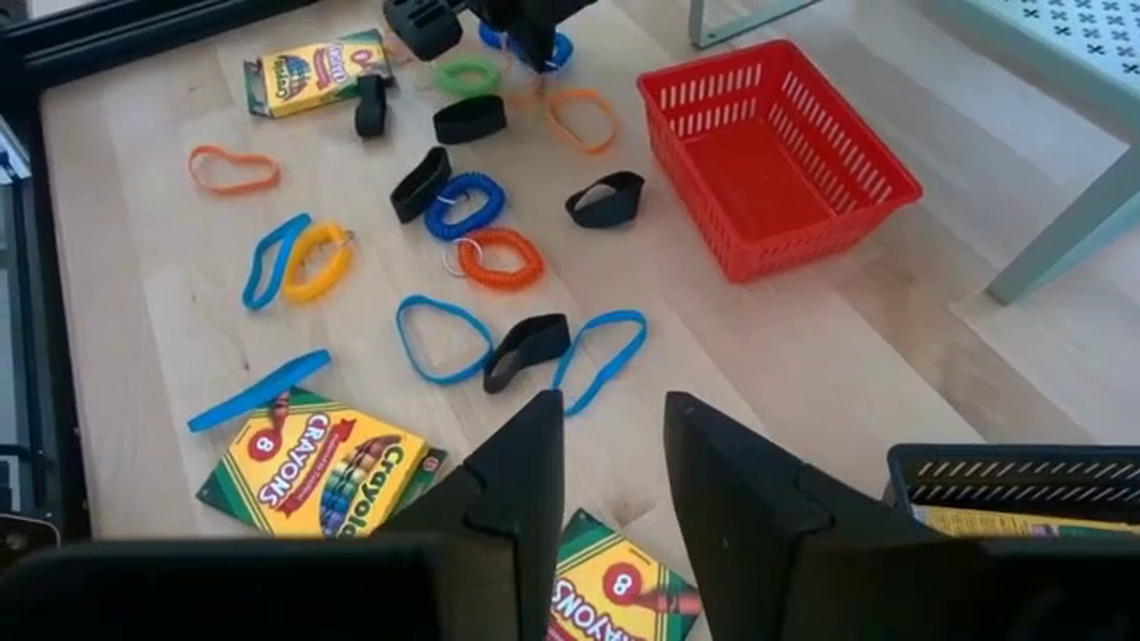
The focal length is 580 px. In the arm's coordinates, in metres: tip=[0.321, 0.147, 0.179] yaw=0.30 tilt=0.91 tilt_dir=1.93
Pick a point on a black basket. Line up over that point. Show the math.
Black basket: at (1074, 481)
Going straight down, the gripper lands at: (620, 564)
Offset right in the picture ≈ 0.202 m
Offset up in the picture ≈ 0.030 m
Picture right, in the arm's axes = (cos(yaw), sin(yaw)) = (cos(0.30), sin(0.30)) = (0.955, 0.296)
Picture up, in the arm's axes = (-sin(yaw), cos(yaw)) = (-0.296, 0.955)
Move = offset right * picture right + offset up * picture up = 0.202 * (0.955, 0.296) + 0.030 * (-0.296, 0.955) = (0.184, 0.088) m
New position = tip + move = (0.321, 0.147) + (0.184, 0.088) = (0.505, 0.235) m
Distance to move = sqrt(0.184^2 + 0.088^2) = 0.204 m
Lined up before the move (within 0.02 m)? 0.204 >= 0.02, so no
